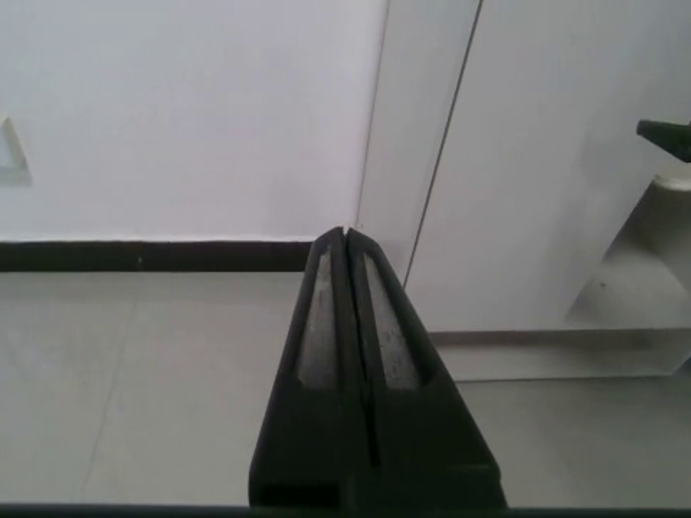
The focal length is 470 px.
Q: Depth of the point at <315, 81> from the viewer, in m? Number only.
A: 0.594
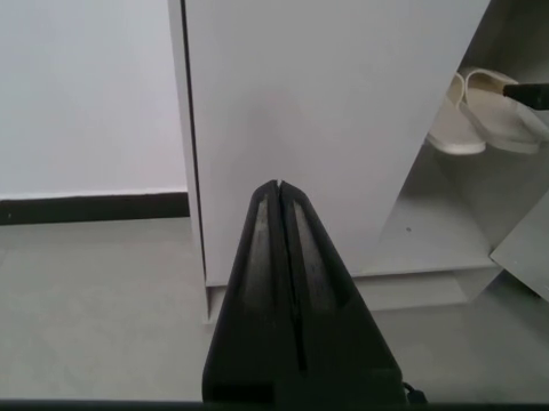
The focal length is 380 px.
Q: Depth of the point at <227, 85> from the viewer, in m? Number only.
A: 0.272
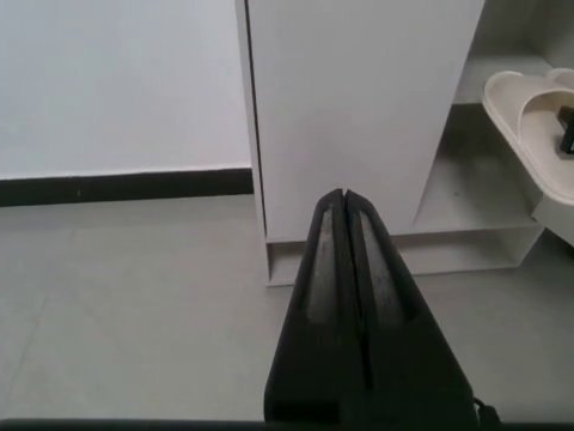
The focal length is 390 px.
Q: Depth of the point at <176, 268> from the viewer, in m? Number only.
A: 0.679
